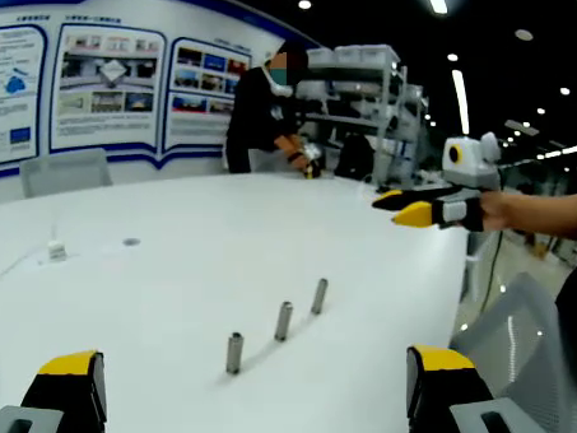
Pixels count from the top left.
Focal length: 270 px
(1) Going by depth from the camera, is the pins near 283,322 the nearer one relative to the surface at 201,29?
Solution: yes
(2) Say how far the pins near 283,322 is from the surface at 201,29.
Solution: 2695 mm
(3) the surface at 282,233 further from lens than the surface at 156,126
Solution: no
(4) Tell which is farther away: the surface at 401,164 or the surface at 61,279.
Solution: the surface at 401,164
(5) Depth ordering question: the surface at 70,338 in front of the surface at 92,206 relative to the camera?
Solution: yes
